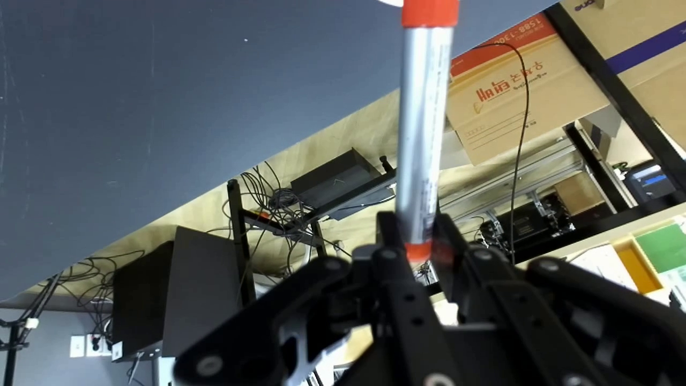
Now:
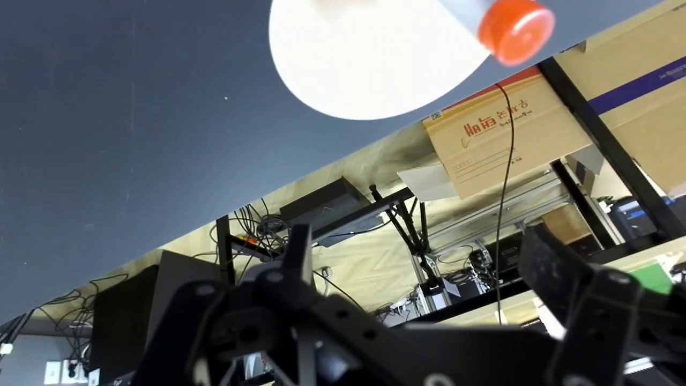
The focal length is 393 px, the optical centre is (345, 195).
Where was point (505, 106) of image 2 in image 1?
[519, 68]
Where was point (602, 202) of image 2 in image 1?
[617, 170]
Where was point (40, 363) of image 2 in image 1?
[65, 337]
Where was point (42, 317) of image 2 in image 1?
[64, 294]
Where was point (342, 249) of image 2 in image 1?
[353, 222]
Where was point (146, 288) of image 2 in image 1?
[162, 263]
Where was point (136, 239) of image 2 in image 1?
[158, 197]
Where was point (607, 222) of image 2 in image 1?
[622, 188]
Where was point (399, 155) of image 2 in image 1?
hidden
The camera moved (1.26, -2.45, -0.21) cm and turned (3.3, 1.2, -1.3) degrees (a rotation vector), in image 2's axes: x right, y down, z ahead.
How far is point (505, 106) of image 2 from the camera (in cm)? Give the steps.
Match in image 1: (519, 68)
Lens distortion: small
With the camera's turn undone = (519, 68) rotated by (-3.3, -1.2, 1.3) degrees = (509, 97)
Disparity in y = 97 - 106 = -9 px, too small to triangulate
Depth by eye: about 126.9 cm
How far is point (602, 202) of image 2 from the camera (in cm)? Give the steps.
Match in image 1: (617, 170)
Lens distortion: small
With the camera's turn undone = (617, 170) rotated by (-3.3, -1.2, 1.3) degrees = (605, 199)
Disparity in x = 605 - 602 = 3 px, too small to triangulate
Depth by eye: about 273.1 cm
